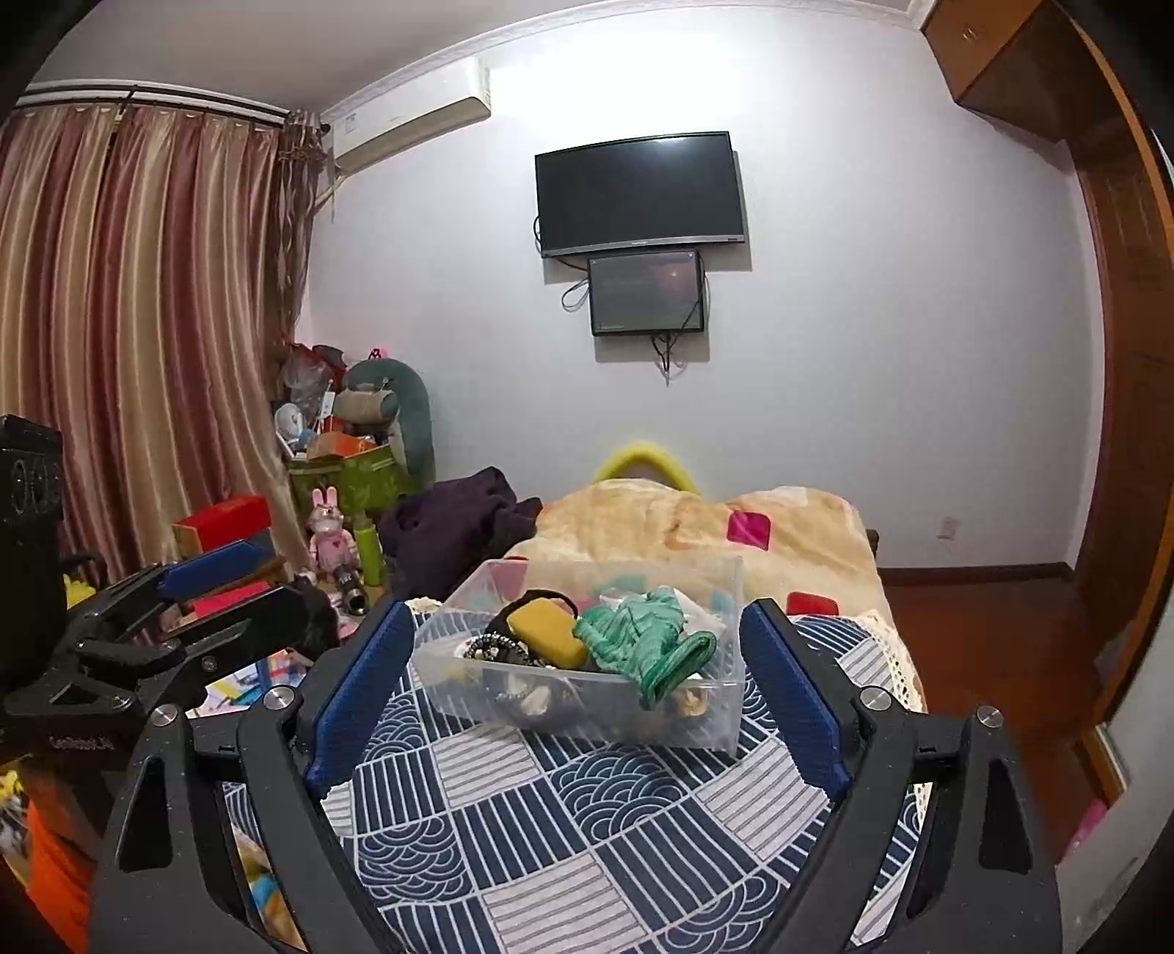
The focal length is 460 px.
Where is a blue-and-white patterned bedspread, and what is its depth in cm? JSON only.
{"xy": [486, 839], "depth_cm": 22.1}
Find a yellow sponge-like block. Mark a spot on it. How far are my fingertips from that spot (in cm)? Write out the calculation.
Where the fingertips would meet: at (578, 612), depth ≈ 12.9 cm
Yellow sponge-like block: at (540, 624), depth ≈ 34.3 cm
Forward = object depth − fingertip depth = 34.3 − 12.9 = 21.4 cm
Right of the fingertips ≈ -2.8 cm
Down from the fingertips ≈ 7.0 cm
Total distance = √(forward² + right² + down²) = √(21.4² + (-2.8)² + 7.0²) = 22.7 cm
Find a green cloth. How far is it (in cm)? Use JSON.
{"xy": [633, 641], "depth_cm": 27.8}
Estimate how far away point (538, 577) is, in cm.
44.2
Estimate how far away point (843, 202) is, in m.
1.16
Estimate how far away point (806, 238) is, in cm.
125.5
